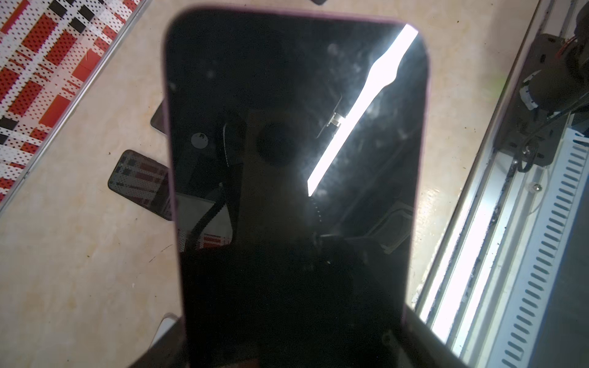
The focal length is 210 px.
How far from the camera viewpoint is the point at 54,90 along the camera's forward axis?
437mm

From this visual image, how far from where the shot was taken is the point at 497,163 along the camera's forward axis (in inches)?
12.11

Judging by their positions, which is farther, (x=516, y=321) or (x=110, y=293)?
(x=110, y=293)

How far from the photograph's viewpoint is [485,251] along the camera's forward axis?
28.9cm

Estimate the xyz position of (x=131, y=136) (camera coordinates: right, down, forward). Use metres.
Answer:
(-0.319, -0.080, 0.394)

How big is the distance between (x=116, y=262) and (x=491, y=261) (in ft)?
1.890

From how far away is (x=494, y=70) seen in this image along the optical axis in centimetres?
33.8

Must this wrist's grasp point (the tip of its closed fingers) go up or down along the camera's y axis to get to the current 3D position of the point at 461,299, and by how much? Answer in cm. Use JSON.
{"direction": "down", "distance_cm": 9.9}

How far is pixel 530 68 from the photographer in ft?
1.052

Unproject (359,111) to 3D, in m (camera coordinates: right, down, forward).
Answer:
(0.016, -0.018, 0.055)

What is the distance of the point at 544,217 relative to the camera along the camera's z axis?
28.6 cm

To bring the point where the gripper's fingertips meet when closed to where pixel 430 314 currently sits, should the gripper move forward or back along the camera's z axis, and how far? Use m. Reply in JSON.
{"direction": "forward", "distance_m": 0.188}

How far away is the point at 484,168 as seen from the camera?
0.309m

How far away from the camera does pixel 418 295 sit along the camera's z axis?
28.9 cm

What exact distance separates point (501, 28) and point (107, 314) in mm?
789

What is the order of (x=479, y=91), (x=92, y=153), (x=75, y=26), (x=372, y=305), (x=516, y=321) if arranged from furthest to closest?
1. (x=75, y=26)
2. (x=92, y=153)
3. (x=479, y=91)
4. (x=516, y=321)
5. (x=372, y=305)

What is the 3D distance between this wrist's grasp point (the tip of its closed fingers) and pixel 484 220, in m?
0.334

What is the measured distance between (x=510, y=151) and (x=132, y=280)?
0.614m

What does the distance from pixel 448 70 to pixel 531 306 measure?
0.339 metres

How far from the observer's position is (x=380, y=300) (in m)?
0.061

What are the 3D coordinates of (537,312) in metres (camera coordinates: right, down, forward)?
(0.308, 0.157, 0.266)

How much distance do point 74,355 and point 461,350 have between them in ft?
1.873

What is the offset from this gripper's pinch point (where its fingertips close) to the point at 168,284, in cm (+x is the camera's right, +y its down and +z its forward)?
(-20.8, 10.2, 23.6)

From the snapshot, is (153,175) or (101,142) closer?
(153,175)

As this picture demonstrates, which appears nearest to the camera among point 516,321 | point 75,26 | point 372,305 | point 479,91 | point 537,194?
point 372,305

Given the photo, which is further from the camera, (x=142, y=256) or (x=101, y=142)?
(x=101, y=142)

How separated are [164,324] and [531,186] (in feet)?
1.877
